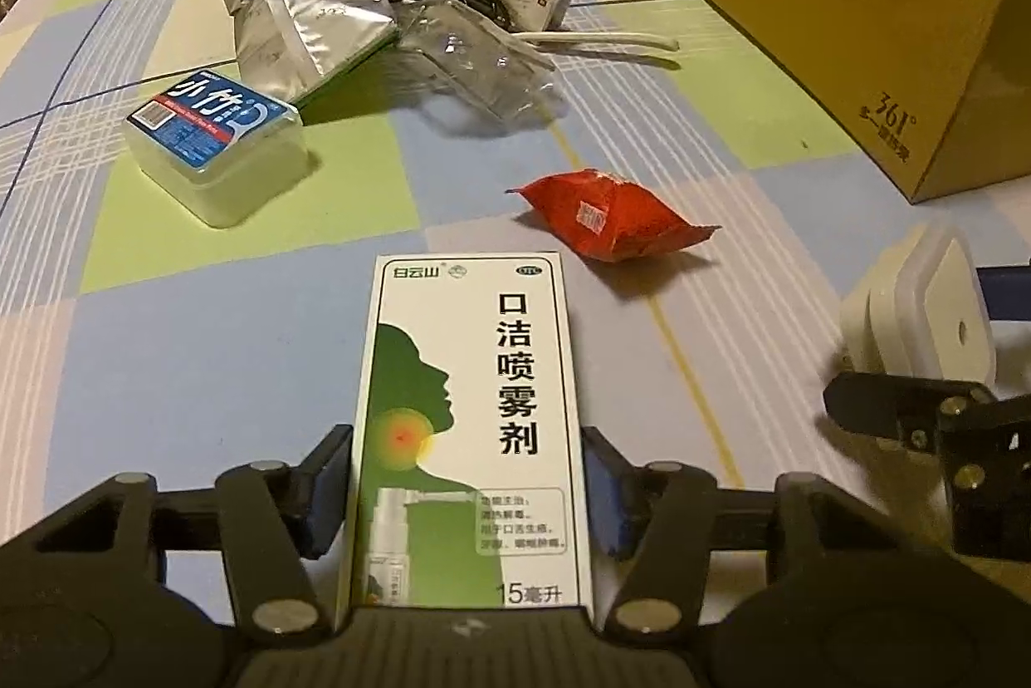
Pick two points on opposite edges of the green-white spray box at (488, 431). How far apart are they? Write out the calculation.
Real span ~ 5.3 cm
Edge pixels: (355, 435), (579, 429)
Span in the image = sqrt((579 - 355)**2 + (435 - 429)**2) = 224 px
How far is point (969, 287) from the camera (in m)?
0.15
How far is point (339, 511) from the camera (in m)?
0.12
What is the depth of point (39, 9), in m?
0.43
